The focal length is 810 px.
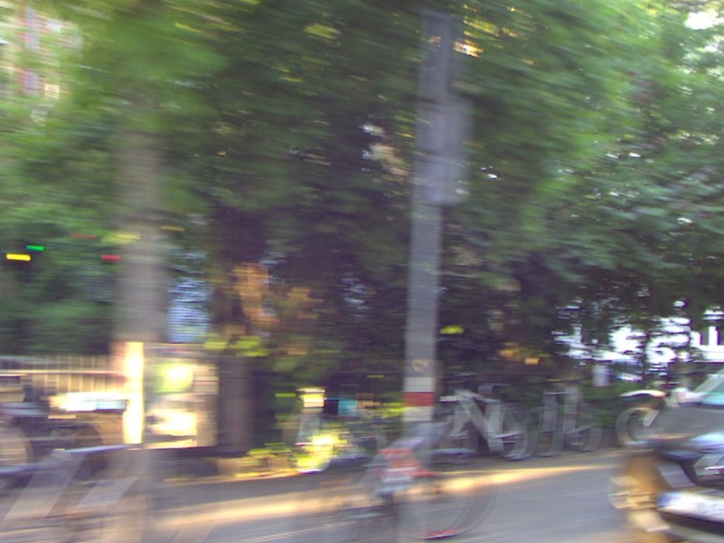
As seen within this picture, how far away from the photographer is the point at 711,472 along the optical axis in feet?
19.3

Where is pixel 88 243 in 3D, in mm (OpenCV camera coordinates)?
(-3923, -410, 11218)

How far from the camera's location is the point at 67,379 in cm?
778

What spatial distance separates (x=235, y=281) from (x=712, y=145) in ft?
24.0

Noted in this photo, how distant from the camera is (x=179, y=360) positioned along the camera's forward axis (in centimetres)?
788

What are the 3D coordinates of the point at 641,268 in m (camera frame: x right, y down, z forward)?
(3.80, 0.00, 12.47)

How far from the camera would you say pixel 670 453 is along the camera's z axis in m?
6.09

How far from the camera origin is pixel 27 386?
850 centimetres

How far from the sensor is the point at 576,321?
13.4 m

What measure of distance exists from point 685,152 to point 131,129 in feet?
31.0

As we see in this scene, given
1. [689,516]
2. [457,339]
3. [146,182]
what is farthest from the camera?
[457,339]

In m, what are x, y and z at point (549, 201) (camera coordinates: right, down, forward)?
(2.39, -0.86, 11.57)

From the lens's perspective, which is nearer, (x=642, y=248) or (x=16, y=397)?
(x=16, y=397)

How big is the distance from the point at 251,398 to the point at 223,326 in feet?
3.11

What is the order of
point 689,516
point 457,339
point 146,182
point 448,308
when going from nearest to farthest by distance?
point 146,182 < point 689,516 < point 448,308 < point 457,339

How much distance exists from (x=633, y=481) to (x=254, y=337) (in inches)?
168

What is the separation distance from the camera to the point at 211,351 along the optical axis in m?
8.85

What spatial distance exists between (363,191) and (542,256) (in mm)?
3958

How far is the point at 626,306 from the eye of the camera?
547 inches

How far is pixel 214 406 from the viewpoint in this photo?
8602mm

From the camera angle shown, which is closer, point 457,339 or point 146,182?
point 146,182

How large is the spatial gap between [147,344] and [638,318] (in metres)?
11.0

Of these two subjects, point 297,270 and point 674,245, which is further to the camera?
point 674,245
